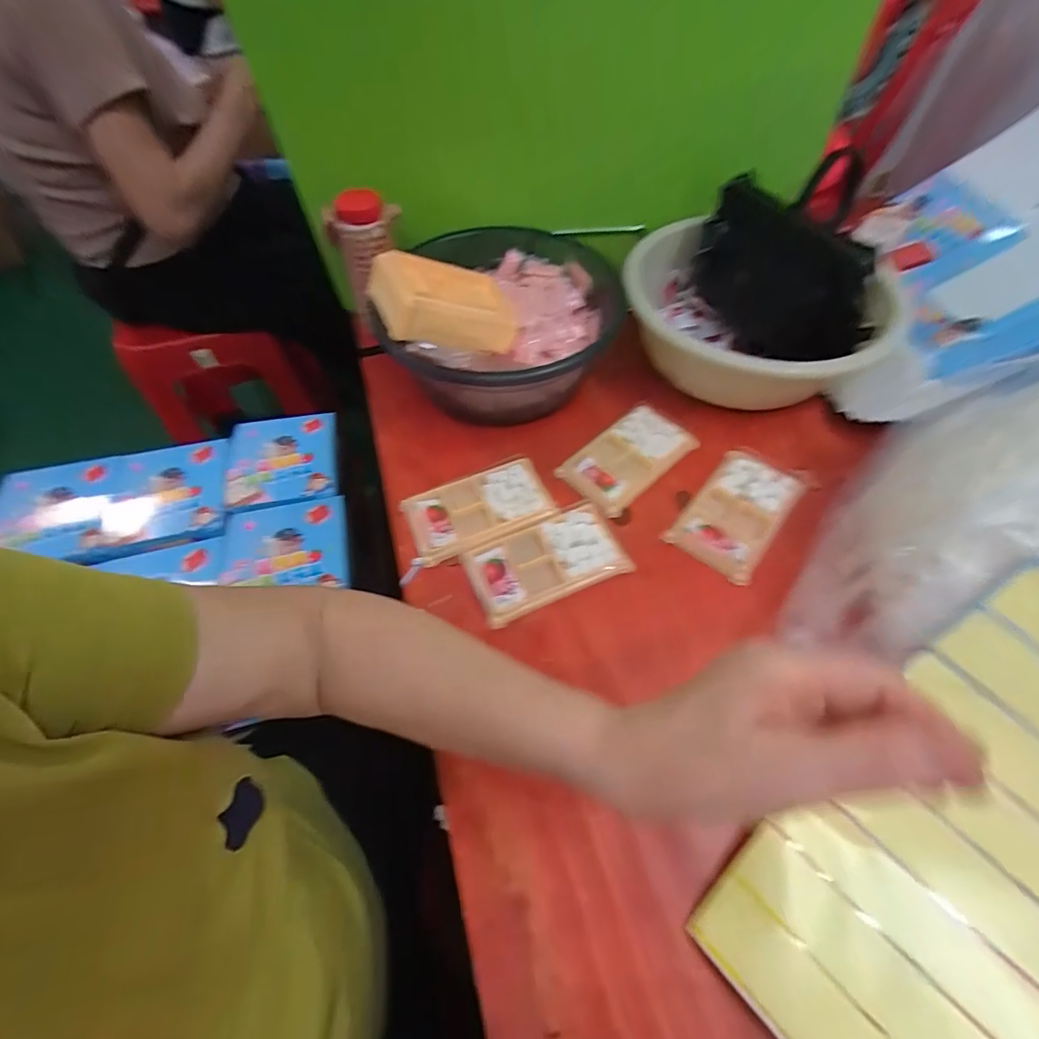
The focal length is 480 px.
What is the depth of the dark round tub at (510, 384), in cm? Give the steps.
Opposite edges: (370, 315), (626, 315)
Real span ≈ 28.8 cm
Span in pixels = 626 - 370 = 256 px
Depth = focal length * real span / span in pixels = 480 * 28.8 / 256 = 54.0 cm
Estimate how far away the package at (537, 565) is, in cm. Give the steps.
Opposite edges: (474, 592), (612, 533)
Real span ≈ 13.7 cm
Span in pixels = sqrt((612 - 474)^2 + (592 - 533)^2) = 150 px
Depth = focal length * real span / span in pixels = 480 * 13.7 / 150 = 43.8 cm
